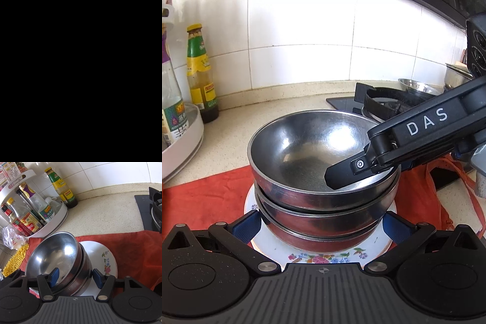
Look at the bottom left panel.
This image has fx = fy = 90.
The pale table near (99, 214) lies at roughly 35.9 cm from the camera.
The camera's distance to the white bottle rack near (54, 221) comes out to 40.3 cm.
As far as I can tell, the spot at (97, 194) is 45.6 cm from the camera.
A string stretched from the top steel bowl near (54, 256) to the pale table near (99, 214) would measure 26.5 cm.
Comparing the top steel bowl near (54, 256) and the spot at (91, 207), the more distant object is the spot at (91, 207).
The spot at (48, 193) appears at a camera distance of 53.1 cm.
